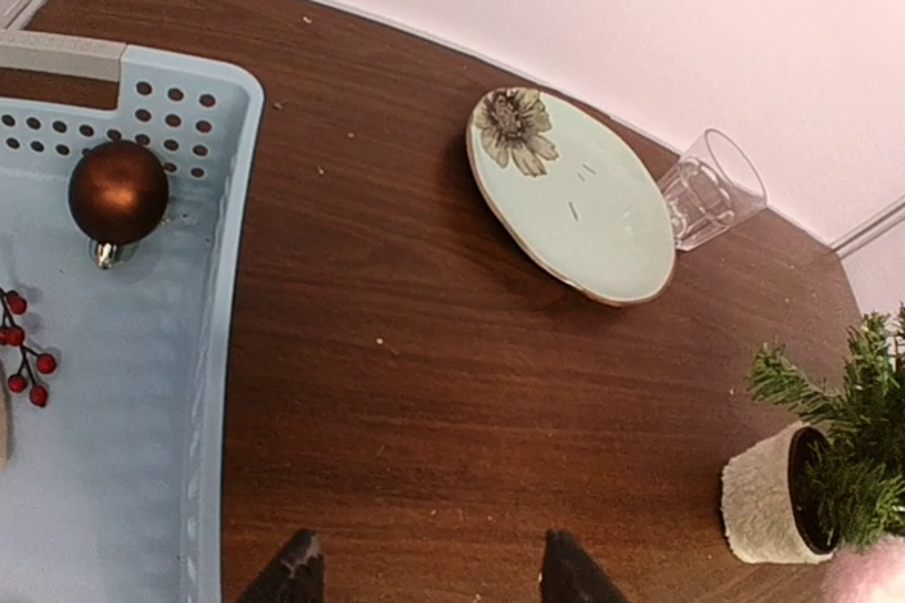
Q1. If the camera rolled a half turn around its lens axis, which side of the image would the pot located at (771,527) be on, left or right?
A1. left

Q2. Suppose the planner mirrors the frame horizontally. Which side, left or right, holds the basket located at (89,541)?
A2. right

